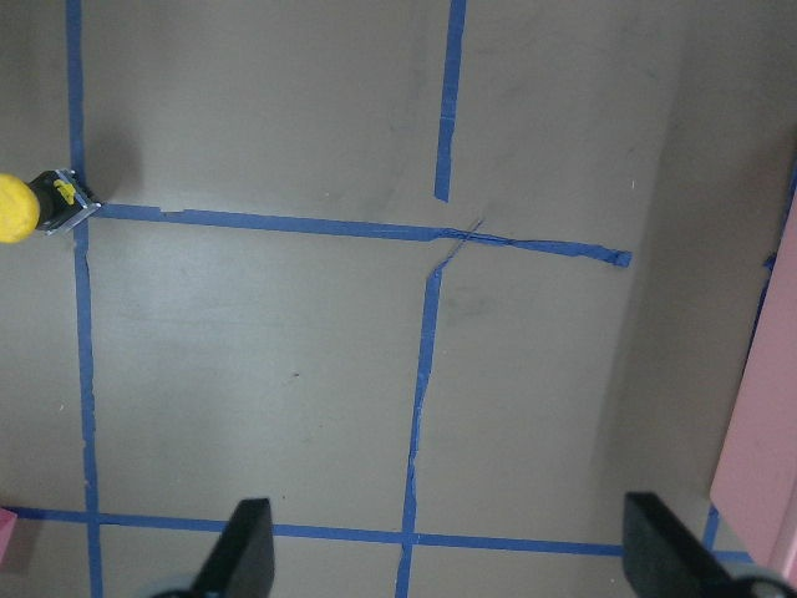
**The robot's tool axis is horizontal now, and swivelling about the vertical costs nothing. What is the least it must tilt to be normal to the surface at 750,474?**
4 degrees

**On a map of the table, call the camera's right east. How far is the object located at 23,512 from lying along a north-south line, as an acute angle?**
84 degrees

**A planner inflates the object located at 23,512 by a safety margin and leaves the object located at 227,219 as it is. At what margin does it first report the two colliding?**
23 cm

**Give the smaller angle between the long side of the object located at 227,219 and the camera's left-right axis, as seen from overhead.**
5 degrees

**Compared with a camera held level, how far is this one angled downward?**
77 degrees

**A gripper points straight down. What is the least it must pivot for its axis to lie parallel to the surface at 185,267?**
90 degrees

